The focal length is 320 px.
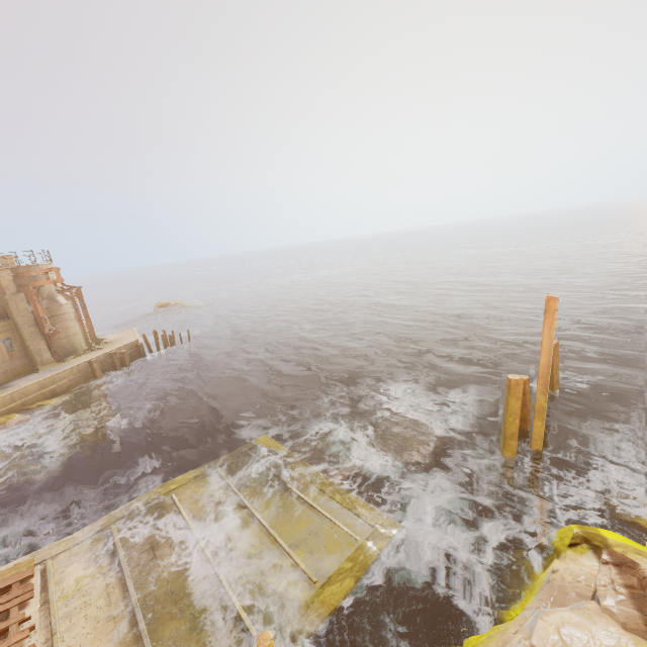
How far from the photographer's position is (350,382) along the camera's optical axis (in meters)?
19.5

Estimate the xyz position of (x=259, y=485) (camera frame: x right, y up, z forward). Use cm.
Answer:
(-217, -549, 1095)

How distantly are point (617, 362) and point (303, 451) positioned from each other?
57.7 feet

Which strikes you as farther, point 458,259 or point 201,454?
point 458,259

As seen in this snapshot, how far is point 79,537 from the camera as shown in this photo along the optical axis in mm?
9531

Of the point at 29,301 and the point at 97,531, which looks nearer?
the point at 97,531

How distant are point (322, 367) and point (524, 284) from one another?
30.5 meters

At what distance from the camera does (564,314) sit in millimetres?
26266

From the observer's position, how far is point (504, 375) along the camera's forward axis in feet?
58.3

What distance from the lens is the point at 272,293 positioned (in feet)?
197

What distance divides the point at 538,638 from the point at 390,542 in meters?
3.72

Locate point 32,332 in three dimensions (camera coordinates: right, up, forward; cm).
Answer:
(-1975, -58, 2198)

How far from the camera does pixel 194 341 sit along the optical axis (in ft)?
111

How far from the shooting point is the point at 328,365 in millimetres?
22578

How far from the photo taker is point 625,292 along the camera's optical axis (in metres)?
30.1

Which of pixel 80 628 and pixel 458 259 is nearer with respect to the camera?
pixel 80 628

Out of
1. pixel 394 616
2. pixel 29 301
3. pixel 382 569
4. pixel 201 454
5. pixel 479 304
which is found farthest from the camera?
pixel 479 304

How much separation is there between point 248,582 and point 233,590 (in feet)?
1.18

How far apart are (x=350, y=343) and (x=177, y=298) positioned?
5761 centimetres

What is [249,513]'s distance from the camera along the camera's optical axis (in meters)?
9.83

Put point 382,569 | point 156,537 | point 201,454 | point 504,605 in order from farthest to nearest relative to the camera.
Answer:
point 201,454 → point 156,537 → point 382,569 → point 504,605

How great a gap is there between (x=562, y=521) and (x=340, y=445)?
712cm

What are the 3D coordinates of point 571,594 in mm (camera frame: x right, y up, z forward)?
(4567, -4995, 5953)
